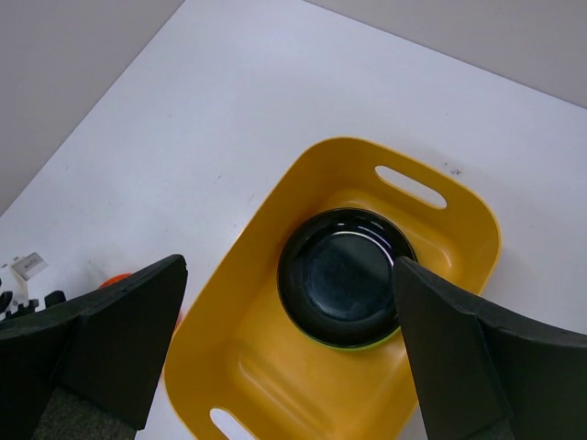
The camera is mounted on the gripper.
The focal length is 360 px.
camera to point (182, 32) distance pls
63.3 cm
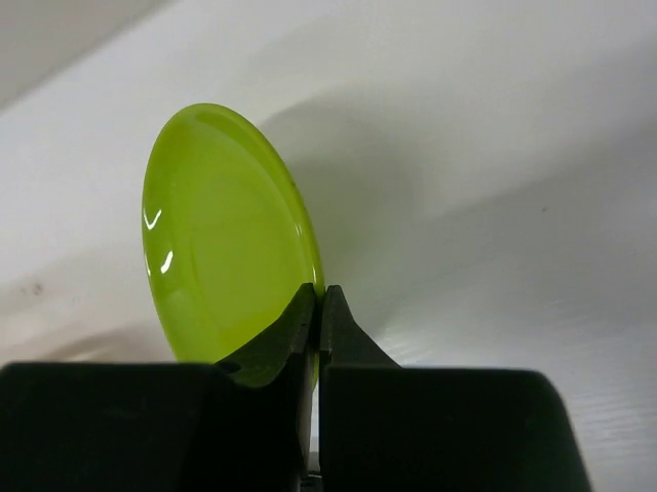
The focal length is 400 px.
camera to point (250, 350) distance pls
8.5 cm
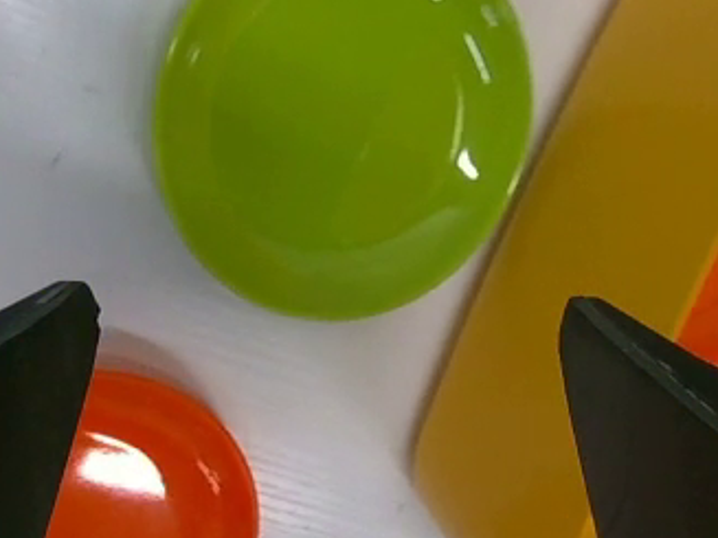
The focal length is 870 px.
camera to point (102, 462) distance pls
31.7 cm
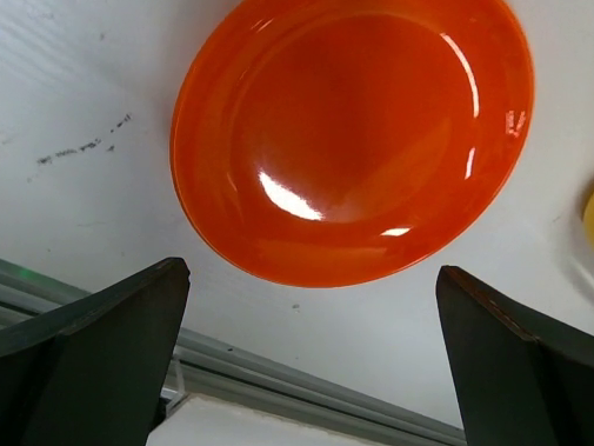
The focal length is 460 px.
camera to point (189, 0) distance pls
15.2 cm
